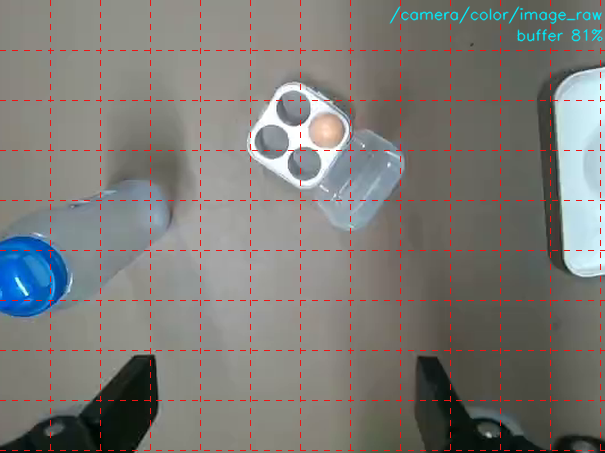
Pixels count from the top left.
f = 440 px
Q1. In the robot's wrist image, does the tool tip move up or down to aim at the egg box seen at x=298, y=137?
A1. Nudge it up.

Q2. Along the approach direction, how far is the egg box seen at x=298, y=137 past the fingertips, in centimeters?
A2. Looks like 37.6 centimetres.

